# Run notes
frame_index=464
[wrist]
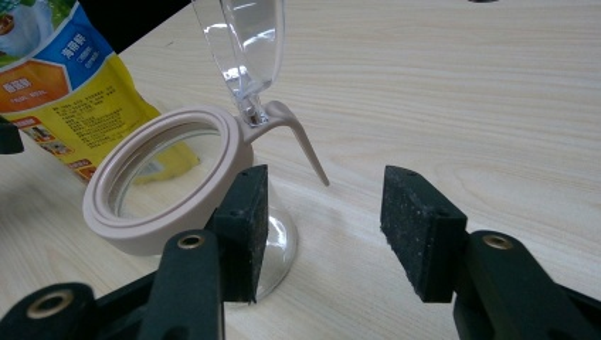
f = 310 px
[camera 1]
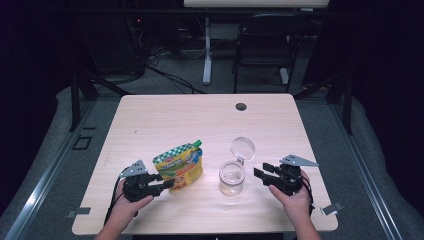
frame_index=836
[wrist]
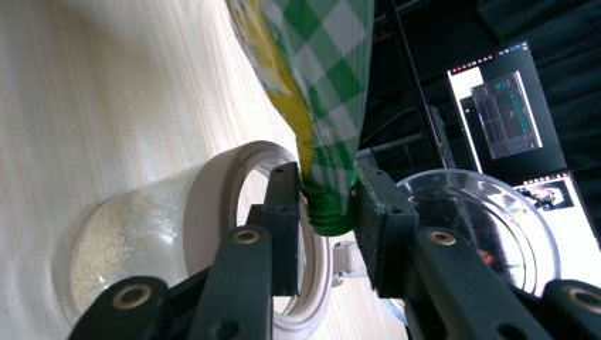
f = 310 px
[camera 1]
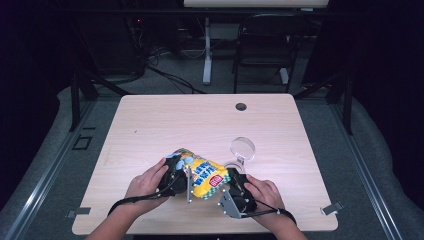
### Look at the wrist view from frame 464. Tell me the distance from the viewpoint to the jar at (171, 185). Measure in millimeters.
Maybe 277 millimeters.

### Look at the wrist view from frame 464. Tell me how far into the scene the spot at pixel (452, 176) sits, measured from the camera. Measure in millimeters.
Approximately 202 millimeters.

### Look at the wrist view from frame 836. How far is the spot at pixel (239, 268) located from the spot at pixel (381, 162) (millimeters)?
~1907 millimeters

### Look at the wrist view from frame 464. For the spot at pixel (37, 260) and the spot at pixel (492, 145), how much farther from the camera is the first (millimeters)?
54 millimeters farther.

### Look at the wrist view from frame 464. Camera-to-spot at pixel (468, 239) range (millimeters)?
Somewhere near 70 millimeters.

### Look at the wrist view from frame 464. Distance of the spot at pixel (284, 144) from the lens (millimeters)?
It's about 270 millimeters away.

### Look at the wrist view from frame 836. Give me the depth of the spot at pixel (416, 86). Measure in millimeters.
1231 millimeters, roughly.

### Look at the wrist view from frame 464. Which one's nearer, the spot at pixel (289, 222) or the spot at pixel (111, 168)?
The spot at pixel (111, 168) is closer.

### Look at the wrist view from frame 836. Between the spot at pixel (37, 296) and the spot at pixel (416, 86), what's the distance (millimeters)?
About 1303 millimeters, straight-line.

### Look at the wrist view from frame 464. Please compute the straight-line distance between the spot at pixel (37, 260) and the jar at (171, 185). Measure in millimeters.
Approximately 128 millimeters.

